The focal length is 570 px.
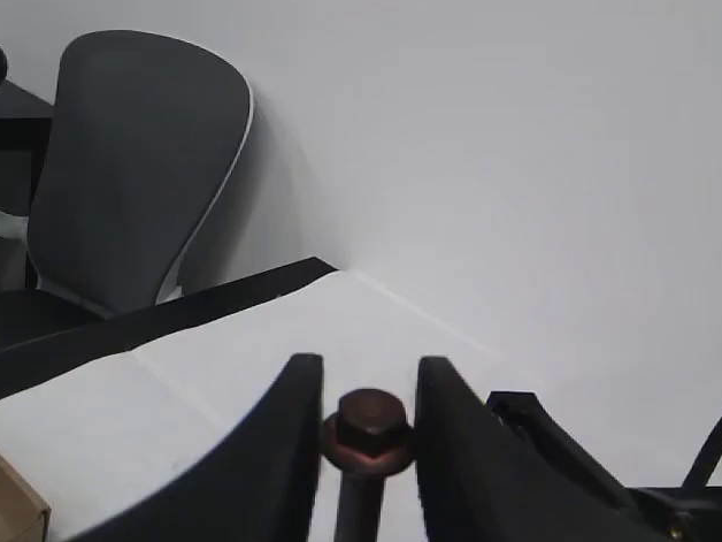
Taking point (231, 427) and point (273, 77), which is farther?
point (273, 77)

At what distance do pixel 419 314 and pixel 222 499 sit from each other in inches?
30.93

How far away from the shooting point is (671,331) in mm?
658

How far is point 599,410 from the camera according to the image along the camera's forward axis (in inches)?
28.72

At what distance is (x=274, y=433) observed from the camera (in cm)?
8.5

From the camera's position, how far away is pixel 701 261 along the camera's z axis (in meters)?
0.621

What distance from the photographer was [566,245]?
2.310 feet

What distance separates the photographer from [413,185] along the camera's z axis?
31.79 inches

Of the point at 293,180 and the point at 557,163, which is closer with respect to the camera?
the point at 557,163

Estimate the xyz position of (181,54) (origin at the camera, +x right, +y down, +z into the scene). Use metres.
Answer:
(-0.309, -0.371, 0.966)

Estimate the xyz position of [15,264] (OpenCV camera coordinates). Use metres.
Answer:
(-0.940, -0.020, 1.565)

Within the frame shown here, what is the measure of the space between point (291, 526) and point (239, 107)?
0.844 meters

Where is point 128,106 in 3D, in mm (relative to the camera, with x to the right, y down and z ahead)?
(-399, -282, 969)

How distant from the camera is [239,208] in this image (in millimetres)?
1023

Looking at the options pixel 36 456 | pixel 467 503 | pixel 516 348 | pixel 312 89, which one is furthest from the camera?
pixel 312 89

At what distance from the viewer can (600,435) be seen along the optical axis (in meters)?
0.687

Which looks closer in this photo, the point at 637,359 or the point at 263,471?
the point at 263,471

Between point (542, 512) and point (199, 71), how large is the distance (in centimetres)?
97.7

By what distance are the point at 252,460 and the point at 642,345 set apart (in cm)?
69.9

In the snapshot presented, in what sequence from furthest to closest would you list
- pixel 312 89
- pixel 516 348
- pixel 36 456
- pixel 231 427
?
pixel 312 89, pixel 516 348, pixel 231 427, pixel 36 456

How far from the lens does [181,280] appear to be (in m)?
1.168

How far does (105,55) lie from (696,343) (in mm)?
1029

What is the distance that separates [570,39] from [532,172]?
0.512ft
